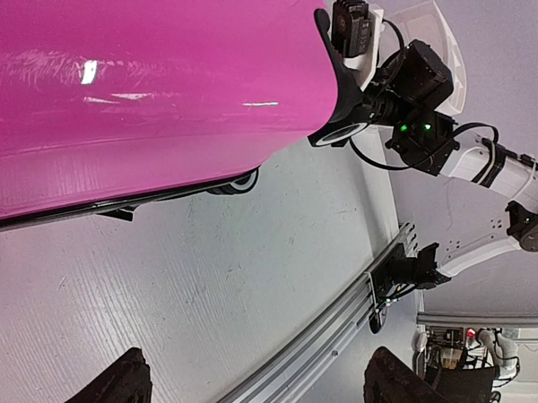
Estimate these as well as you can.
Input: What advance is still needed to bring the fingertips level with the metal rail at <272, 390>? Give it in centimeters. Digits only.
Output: 18
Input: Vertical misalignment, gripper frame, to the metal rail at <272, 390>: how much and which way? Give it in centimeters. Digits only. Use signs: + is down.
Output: 31
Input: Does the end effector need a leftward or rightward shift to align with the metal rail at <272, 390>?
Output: right
